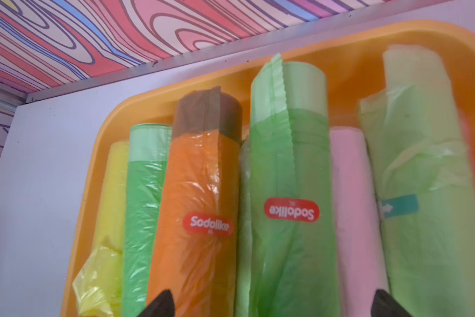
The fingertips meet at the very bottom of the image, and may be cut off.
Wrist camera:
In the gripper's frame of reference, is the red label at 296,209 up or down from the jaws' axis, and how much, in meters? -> up 0.022
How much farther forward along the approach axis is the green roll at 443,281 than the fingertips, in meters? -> 0.018
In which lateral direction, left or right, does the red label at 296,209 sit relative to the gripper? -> right
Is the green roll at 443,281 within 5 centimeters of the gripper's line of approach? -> no
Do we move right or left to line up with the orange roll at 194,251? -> left
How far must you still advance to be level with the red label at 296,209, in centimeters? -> 2.8
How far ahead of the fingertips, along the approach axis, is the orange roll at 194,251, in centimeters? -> 3.3
